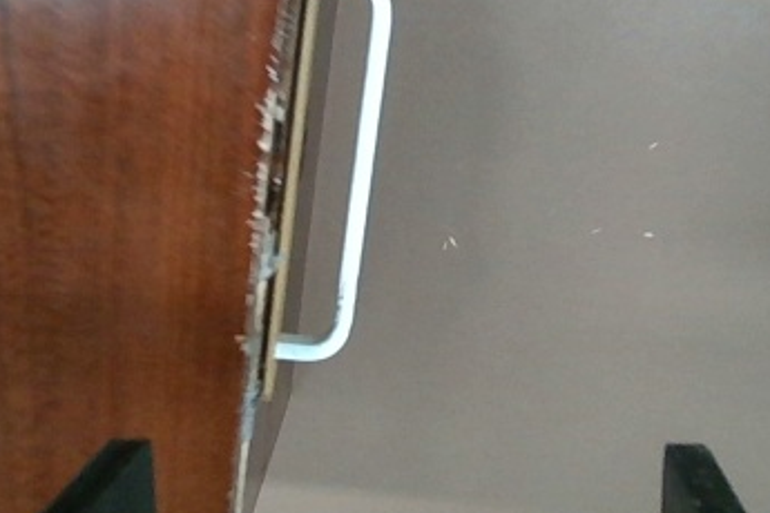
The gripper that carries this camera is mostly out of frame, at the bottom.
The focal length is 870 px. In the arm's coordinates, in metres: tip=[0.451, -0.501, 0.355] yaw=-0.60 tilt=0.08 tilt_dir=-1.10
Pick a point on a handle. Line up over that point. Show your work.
Handle: pixel (293, 349)
Spot straight below the gripper: (402, 192)
Offset right in the image ≈ -0.048 m
Offset up in the image ≈ -0.041 m
Image right, in the arm's axes = (cos(yaw), sin(yaw)) = (cos(-0.60), sin(-0.60)) = (0.825, -0.565)
Image up, in the arm's axes = (-sin(yaw), cos(yaw)) = (0.565, 0.825)
Move = offset right × image right + offset up × image up = -0.048 × (0.825, -0.565) + (-0.041) × (0.565, 0.825) = (-0.063, -0.007) m
New position = tip + move = (0.451, -0.501) + (-0.063, -0.007) = (0.388, -0.508) m
Distance to move = √((-0.063)² + (-0.007)²) = 0.063 m
Already lined up (within 0.02 m)? 0.063 ≥ 0.02, so no
